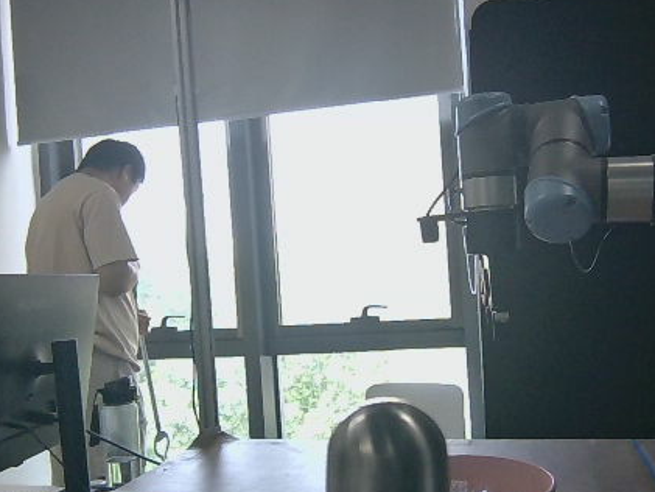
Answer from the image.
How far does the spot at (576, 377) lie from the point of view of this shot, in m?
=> 2.31
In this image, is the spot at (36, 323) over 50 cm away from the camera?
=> Yes
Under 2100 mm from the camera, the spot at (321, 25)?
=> No
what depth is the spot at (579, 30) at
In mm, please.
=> 2433
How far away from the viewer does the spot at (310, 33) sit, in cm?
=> 279
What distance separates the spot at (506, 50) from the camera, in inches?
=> 98
